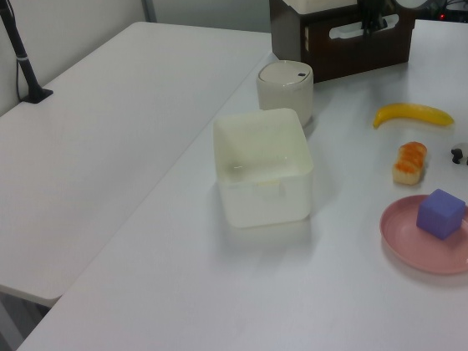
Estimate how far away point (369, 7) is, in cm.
127.1
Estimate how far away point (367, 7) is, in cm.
129.5
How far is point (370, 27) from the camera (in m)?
1.310
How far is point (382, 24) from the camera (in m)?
1.264
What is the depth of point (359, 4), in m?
1.331
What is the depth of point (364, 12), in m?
1.309
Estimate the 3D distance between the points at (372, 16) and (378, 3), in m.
0.058
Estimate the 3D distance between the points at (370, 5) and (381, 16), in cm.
4.5
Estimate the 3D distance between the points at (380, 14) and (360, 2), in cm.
8.6
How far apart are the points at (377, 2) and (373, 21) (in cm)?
10.4
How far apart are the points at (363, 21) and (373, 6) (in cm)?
10.5
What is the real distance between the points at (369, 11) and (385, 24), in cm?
5.2
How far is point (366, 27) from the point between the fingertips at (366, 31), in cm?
3.2
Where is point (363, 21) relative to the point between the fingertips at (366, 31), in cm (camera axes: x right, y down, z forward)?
-1.3, -1.9, -3.1
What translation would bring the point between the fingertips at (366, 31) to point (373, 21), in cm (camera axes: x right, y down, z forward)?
1.0, -1.5, -4.8
